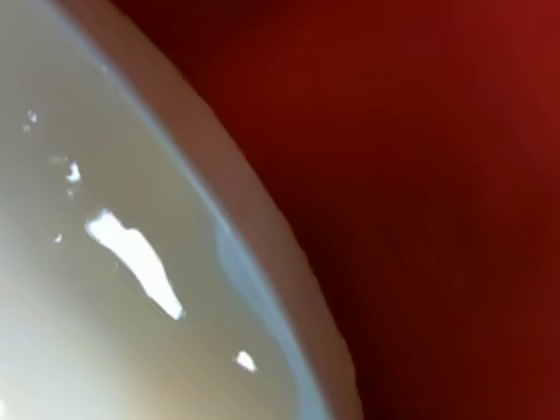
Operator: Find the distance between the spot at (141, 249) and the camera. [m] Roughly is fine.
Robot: around 0.10 m
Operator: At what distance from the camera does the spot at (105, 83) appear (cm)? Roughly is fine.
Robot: around 9 cm
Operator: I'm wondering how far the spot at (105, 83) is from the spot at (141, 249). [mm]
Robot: around 23 mm
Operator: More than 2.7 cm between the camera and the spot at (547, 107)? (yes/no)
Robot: yes
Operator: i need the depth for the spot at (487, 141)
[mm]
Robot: around 71 mm
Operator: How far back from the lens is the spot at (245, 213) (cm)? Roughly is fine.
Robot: around 9 cm
